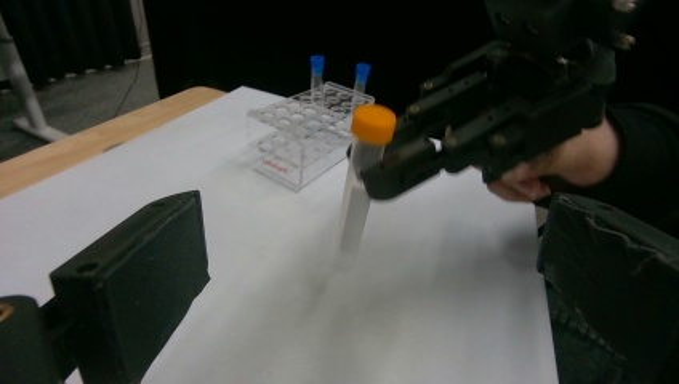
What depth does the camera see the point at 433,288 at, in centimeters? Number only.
31.0

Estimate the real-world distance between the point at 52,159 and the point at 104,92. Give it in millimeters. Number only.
1901

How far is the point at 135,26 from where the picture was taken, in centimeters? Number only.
226.8

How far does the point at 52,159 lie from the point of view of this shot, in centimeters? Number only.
41.9

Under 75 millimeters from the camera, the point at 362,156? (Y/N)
N

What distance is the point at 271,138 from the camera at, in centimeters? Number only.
43.1

